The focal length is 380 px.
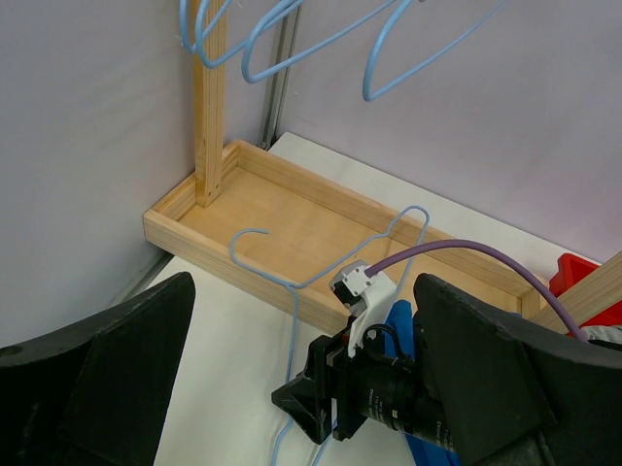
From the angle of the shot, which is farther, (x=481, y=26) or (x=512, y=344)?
(x=481, y=26)

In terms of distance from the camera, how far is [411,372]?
1.012 feet

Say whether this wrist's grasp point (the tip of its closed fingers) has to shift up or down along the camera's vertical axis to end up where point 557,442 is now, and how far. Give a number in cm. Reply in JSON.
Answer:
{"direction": "down", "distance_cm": 1.8}

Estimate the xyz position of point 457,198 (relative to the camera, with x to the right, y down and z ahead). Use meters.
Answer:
(0.293, -0.077, 0.766)

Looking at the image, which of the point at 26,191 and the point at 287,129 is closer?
the point at 26,191

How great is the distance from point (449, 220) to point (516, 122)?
20.2 centimetres

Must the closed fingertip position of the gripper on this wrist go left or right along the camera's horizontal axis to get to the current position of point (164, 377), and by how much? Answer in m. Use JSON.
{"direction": "left", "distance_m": 0.045}

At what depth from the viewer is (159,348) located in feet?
0.374

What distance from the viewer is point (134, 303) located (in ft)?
0.356

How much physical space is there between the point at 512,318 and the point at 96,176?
0.407 metres

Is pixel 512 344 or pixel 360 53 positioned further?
pixel 360 53

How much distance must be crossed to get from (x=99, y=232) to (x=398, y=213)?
436 mm

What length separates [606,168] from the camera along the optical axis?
628mm

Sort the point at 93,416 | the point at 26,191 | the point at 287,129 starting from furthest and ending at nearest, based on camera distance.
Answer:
the point at 287,129, the point at 26,191, the point at 93,416

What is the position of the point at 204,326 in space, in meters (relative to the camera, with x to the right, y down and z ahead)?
(-0.133, 0.112, 0.468)

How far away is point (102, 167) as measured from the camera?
391 millimetres

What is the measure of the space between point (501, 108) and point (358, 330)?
0.503 metres

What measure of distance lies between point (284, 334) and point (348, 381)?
0.175 meters

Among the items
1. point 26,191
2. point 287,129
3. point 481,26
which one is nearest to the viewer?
point 26,191

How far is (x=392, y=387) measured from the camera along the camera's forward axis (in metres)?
0.306

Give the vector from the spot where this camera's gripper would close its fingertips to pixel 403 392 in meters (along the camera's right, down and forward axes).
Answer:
(0.075, 0.105, 0.151)

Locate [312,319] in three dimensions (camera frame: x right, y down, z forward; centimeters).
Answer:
(0.0, 10.9, 49.3)

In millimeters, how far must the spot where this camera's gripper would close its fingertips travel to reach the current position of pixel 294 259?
420

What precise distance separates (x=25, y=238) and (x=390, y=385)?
344 mm

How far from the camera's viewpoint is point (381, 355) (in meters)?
0.332

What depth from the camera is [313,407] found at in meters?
0.355

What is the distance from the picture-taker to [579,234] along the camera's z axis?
72.3 cm
